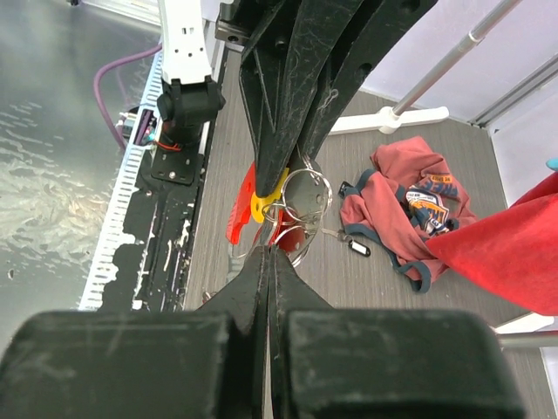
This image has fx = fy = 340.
> Is the surface at 166,189 nearer than 1000 millimeters to the camera or not? (yes/no)
yes
> How far does the surface at 44,400 sit from the surface at 540,161? Answer in a sentence.
It's about 981 millimeters.
> The surface at 540,161 — depth? Tell me briefly.
772 millimeters from the camera.
> what depth is the surface at 44,400 at
Answer in a sentence.
I'd estimate 29 millimeters.
> how far is it the surface at 229,156 to the surface at 260,19
Answer in a sentence.
The distance is about 462 millimeters.
> Which of the surface at 229,156 or the surface at 260,19 is the shorter distance from the camera? Answer in a sentence.
That would be the surface at 260,19.
> Is the surface at 221,195 in excess of 1000 millimeters from the lens? (yes/no)
no
